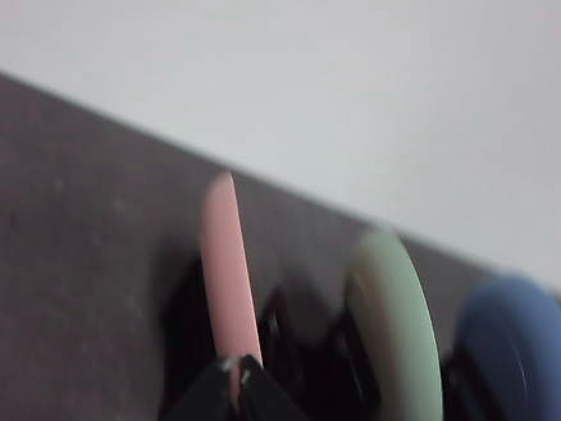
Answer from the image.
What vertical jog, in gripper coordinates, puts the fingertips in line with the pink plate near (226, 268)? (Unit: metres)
For the arm to point straight at the pink plate near (226, 268), its up/down shift in the tool frame is 0.07 m down.
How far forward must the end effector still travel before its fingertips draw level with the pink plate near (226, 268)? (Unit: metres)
In the pointing direction, the distance still to close between the jaws and the pink plate near (226, 268) is 0.22 m.
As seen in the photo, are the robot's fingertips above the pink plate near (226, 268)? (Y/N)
N.
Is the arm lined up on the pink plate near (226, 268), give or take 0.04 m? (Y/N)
N.
